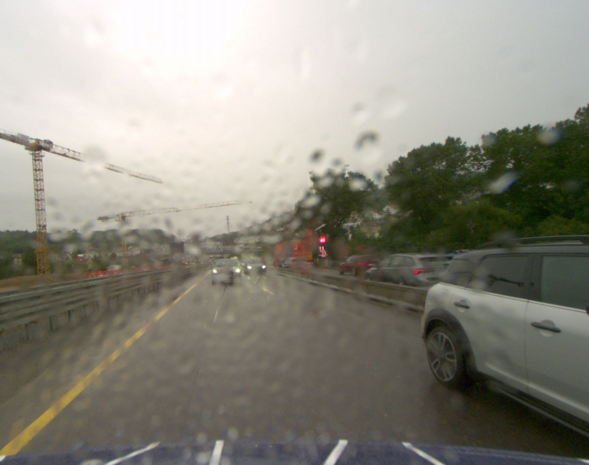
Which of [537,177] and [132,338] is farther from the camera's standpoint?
[537,177]

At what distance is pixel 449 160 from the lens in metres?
81.4

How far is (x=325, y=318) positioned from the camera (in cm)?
956

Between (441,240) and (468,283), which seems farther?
(441,240)

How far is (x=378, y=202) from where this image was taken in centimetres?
8615

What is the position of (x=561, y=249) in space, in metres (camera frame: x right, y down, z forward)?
(38.19, 3.03, 63.66)

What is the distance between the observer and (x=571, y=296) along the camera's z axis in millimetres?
4282

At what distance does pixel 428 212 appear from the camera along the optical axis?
86633 mm

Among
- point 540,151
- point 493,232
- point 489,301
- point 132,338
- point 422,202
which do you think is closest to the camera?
point 489,301

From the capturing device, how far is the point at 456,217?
7348 centimetres

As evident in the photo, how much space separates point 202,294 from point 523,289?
14169 mm

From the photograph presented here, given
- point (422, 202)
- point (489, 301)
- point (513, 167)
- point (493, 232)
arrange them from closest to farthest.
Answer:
point (489, 301) < point (493, 232) < point (513, 167) < point (422, 202)

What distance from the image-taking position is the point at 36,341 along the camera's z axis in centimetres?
691

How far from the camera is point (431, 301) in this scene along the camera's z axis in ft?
15.7

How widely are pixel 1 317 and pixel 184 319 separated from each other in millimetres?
4513

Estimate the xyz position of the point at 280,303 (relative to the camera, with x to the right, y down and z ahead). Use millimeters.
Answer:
(-593, 2442, 12393)

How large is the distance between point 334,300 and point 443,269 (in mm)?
8765

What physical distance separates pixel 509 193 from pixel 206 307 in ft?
263

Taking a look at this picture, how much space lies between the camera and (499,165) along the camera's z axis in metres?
75.3

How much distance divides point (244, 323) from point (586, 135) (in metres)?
77.9

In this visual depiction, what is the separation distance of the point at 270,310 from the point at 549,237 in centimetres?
6559

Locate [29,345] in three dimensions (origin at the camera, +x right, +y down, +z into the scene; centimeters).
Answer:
(-561, 237, 658)

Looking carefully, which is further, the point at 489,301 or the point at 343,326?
the point at 343,326
